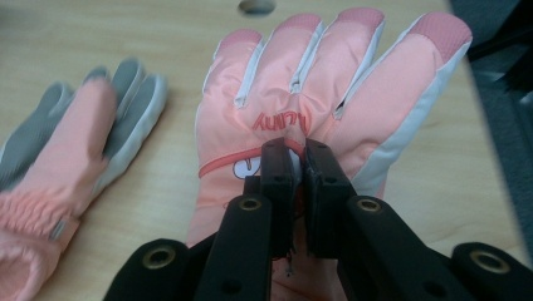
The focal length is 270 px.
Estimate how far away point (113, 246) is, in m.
0.197
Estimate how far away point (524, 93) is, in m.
1.077
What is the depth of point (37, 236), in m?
0.169
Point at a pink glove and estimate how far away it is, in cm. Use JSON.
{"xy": [294, 88], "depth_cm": 14.7}
